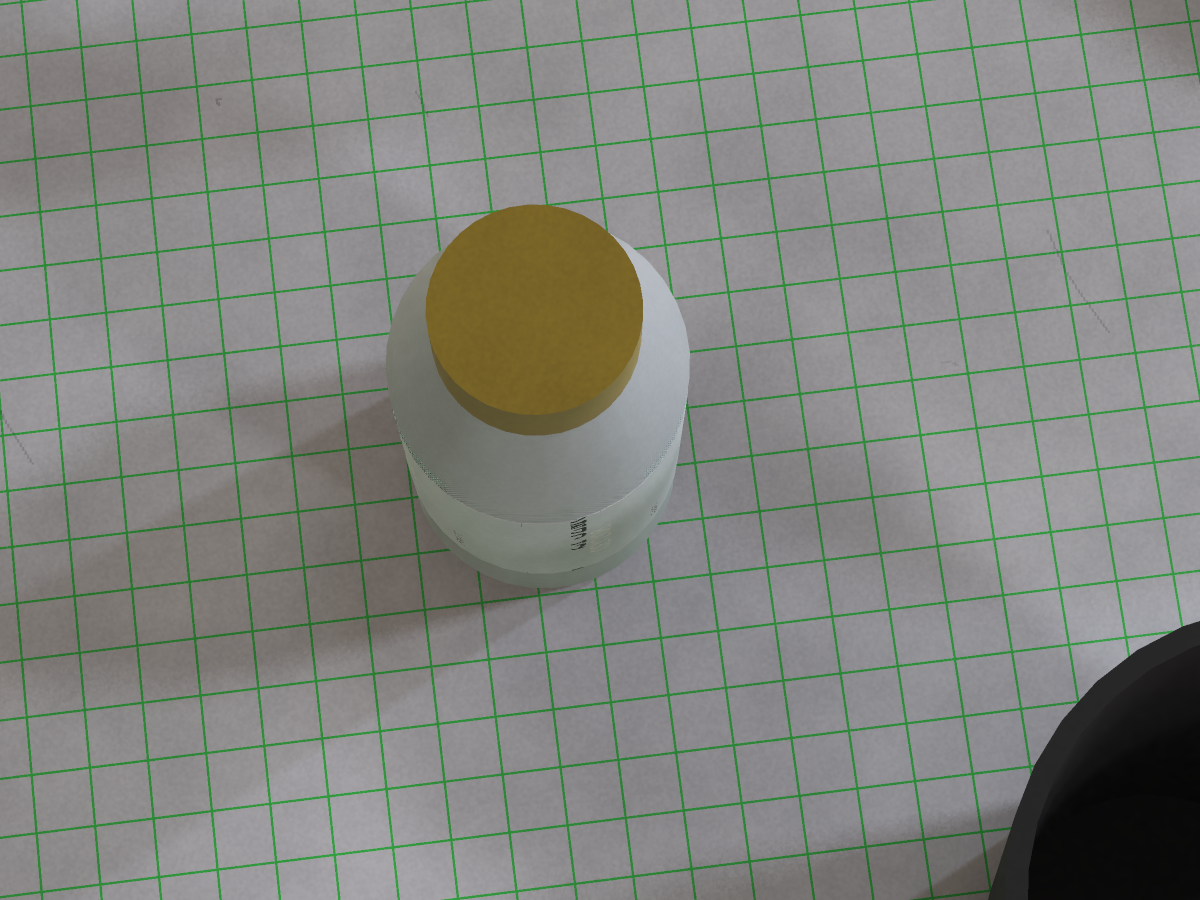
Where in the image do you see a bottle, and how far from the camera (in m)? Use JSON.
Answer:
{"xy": [539, 395], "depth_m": 0.396}

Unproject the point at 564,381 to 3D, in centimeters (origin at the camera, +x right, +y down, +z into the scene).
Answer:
(-0.5, -0.9, 39.7)

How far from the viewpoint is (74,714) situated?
485 mm

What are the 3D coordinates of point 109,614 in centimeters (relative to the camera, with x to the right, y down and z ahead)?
(-8.3, 2.8, 48.8)

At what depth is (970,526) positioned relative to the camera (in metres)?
0.49

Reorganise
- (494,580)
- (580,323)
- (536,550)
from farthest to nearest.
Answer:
(494,580) > (536,550) > (580,323)

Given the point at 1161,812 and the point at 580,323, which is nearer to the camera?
the point at 580,323

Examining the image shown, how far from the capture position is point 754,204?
19.86 inches

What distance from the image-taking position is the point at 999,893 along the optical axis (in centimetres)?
39.5

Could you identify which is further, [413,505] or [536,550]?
[413,505]

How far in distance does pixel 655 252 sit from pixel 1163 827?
0.426 feet

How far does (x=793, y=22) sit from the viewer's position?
1.678 feet

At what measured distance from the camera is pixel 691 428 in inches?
19.52

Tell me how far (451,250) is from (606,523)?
0.06 meters

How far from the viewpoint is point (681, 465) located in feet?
1.62

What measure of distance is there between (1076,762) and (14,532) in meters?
0.19

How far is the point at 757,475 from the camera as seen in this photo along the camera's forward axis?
494mm

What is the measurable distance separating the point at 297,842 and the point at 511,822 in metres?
0.04
